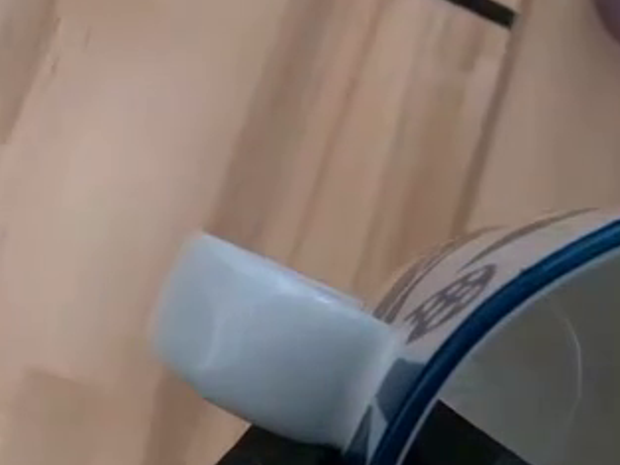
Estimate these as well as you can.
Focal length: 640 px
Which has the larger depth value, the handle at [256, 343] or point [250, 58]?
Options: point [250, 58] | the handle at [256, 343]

point [250, 58]

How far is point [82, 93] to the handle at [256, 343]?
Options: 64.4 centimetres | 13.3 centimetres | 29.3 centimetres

29.3 centimetres

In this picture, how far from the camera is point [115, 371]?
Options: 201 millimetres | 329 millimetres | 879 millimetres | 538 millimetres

329 millimetres

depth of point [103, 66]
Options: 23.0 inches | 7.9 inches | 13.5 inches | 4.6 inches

13.5 inches

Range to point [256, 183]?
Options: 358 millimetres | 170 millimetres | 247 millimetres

358 millimetres

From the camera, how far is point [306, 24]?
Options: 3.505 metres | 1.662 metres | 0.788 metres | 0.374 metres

0.374 metres

